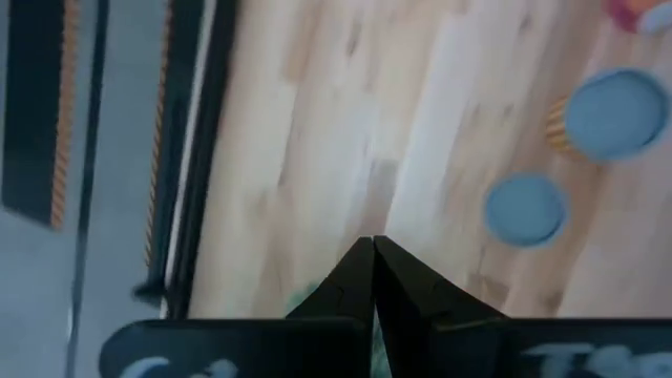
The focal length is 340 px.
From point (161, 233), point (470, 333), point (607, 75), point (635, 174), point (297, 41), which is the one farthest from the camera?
point (161, 233)

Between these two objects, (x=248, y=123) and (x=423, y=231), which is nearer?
(x=423, y=231)

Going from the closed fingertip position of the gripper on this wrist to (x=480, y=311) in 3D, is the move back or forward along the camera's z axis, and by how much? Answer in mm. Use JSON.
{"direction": "back", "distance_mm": 49}

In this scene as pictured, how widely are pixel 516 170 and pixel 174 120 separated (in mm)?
387

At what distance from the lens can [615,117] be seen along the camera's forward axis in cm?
24.4

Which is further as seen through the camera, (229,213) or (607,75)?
(229,213)

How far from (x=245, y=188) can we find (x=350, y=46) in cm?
20.1

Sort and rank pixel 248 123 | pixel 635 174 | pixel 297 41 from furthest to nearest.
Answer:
1. pixel 248 123
2. pixel 297 41
3. pixel 635 174

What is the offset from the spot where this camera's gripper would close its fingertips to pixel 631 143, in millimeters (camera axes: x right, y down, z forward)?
(199, -55, 131)

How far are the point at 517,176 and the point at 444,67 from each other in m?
0.124

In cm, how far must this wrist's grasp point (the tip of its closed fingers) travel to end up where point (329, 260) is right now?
27.9

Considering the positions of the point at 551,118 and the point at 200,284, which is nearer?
the point at 551,118

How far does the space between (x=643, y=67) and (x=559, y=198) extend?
0.417ft

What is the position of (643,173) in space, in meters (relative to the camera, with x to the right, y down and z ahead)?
(0.255, -0.016, 0.282)

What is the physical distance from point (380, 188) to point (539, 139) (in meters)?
0.153

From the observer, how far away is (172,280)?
1.424 ft

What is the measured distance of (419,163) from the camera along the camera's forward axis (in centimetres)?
34.1

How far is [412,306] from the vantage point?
0.065m

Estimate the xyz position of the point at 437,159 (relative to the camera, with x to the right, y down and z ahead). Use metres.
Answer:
(0.097, -0.033, 0.335)

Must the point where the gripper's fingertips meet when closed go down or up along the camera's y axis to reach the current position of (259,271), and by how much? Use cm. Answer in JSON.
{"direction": "down", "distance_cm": 7.6}

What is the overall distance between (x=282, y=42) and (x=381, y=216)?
0.222 m

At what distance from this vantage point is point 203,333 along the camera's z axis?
35mm

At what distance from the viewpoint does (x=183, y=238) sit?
42.5 centimetres

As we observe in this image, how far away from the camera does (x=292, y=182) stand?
389 millimetres

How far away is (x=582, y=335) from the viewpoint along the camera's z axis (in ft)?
0.115

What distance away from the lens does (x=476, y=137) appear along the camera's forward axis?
0.322 m

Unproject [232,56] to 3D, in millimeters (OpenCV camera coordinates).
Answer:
(-126, -161, 400)
